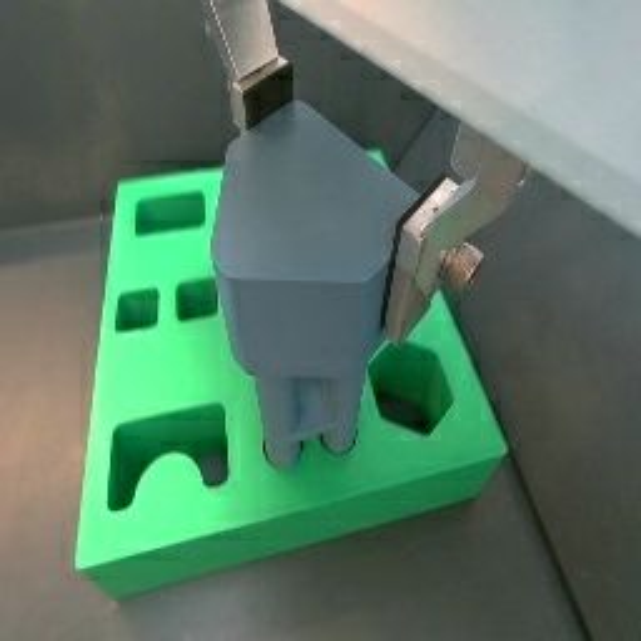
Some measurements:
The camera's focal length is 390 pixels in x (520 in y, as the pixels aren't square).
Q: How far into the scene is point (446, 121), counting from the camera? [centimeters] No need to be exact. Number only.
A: 38
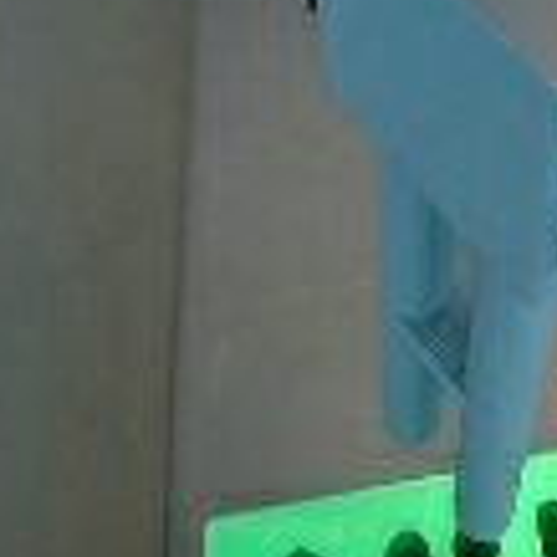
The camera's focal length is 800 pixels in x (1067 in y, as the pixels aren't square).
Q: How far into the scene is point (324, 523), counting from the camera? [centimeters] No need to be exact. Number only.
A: 38
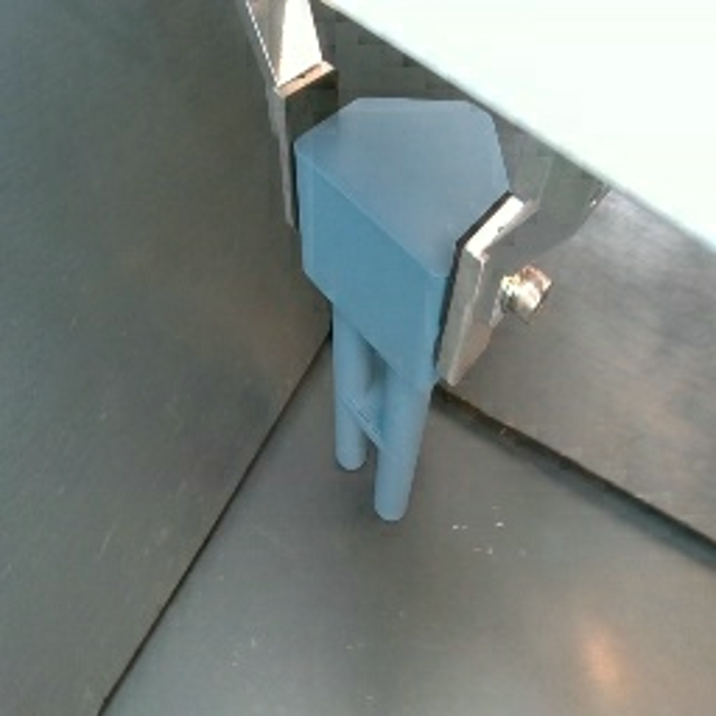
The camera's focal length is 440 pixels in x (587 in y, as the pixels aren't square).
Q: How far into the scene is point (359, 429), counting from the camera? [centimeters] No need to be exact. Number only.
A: 23
